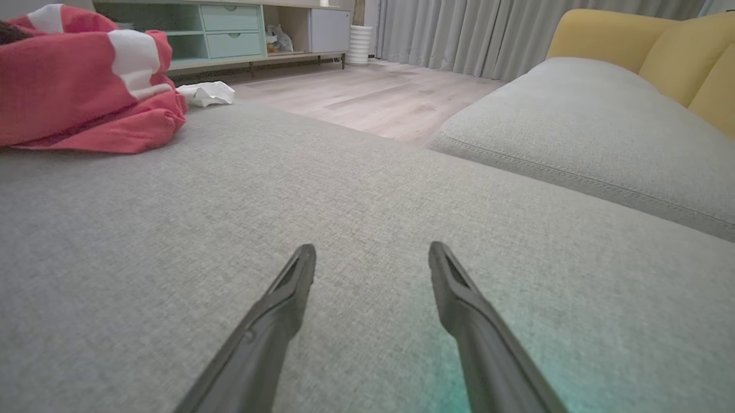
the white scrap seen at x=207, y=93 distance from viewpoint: 13 in
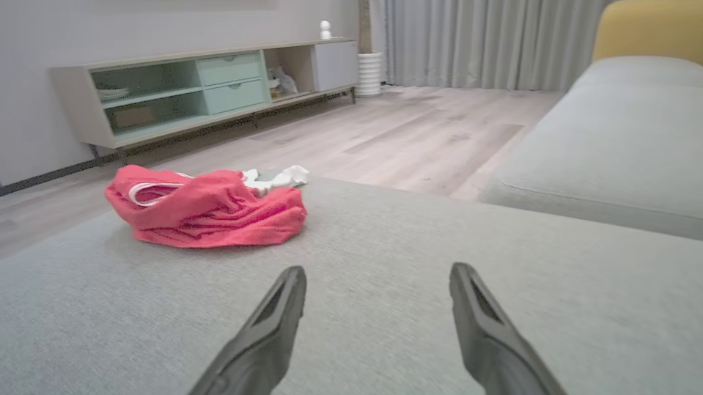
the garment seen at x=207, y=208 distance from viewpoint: 14 in
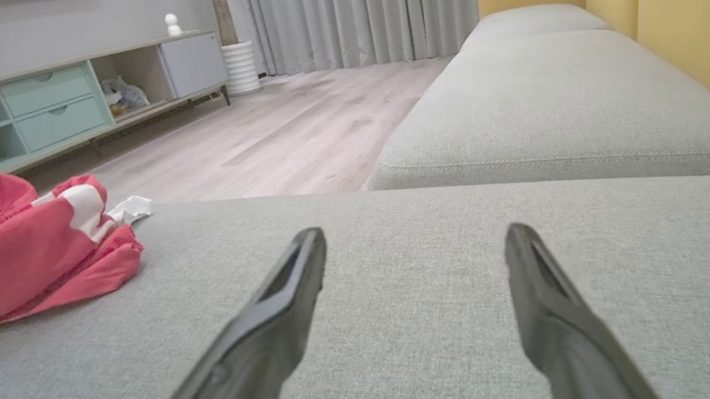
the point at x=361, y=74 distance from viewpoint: 137 in
